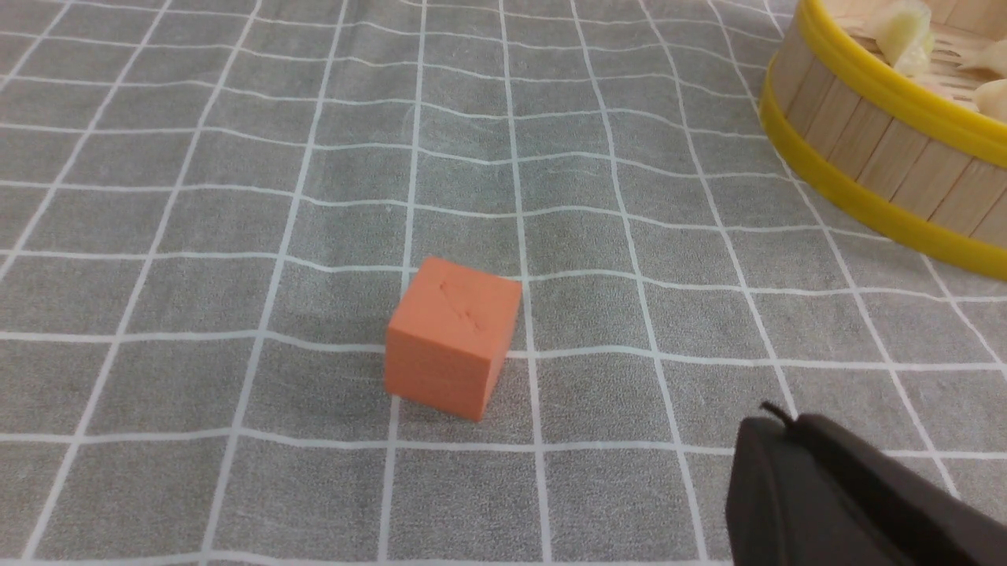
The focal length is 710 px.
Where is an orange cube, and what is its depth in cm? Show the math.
Position in the image: (452, 323)
Edge pixels: (426, 405), (471, 269)
Apparent span = sqrt((471 - 426)**2 + (405 - 269)**2) = 143 px
Real span ~ 4.7 cm
Distance from the camera = focal length * real span / apparent span = 710 * 4.7 / 143 = 23.3 cm
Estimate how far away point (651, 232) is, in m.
0.314
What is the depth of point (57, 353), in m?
0.232
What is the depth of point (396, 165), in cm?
32.2
